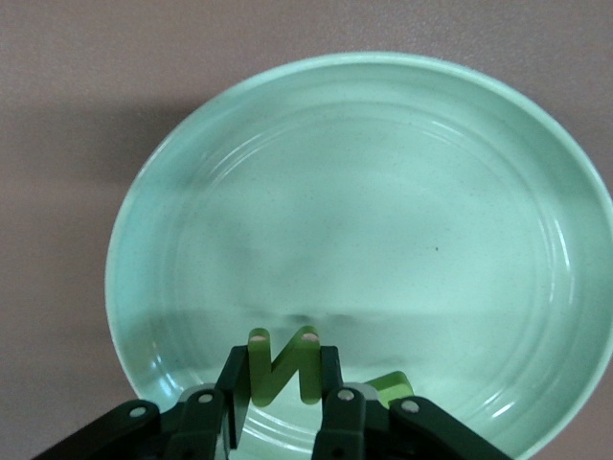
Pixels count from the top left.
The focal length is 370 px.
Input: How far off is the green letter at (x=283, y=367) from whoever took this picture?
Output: 14.6 cm
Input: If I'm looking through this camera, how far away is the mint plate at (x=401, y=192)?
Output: 14.9 cm
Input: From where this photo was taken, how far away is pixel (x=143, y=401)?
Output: 11.3 cm
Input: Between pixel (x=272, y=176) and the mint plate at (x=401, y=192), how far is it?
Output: 5.2 cm
